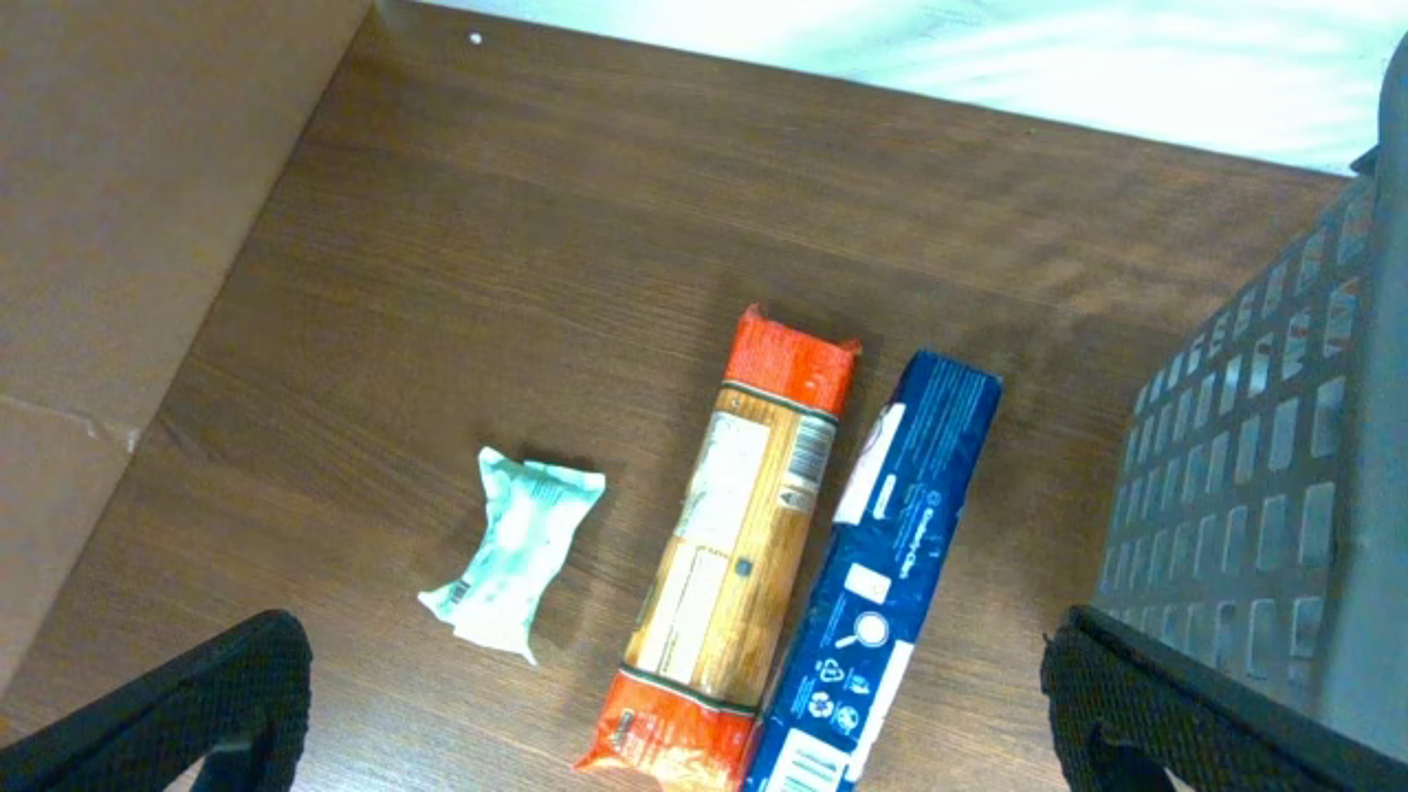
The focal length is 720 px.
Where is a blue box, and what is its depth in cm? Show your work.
Pixel: (907, 487)
Edges: (823, 565), (930, 605)
Size in pixels = √((930 − 823)² + (605 − 565)²) = 114 px
Physical size ≈ 6.0 cm
Depth = focal length × physical size ÷ size in pixels = 720 × 6.0 ÷ 114 = 37.9 cm
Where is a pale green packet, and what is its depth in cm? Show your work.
Pixel: (540, 496)
Edges: (472, 642), (543, 462)
Size in pixels = √((543 − 472)² + (642 − 462)²) = 193 px
Physical size ≈ 11.7 cm
Depth = focal length × physical size ÷ size in pixels = 720 × 11.7 ÷ 193 = 43.6 cm
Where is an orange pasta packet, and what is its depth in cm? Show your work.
Pixel: (691, 678)
Edges: (672, 538), (789, 582)
Size in pixels = √((789 − 672)² + (582 − 538)²) = 125 px
Physical size ≈ 7.5 cm
Depth = focal length × physical size ÷ size in pixels = 720 × 7.5 ÷ 125 = 43.2 cm
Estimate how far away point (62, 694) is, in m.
0.475
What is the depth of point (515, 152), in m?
0.566
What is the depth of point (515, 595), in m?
0.429
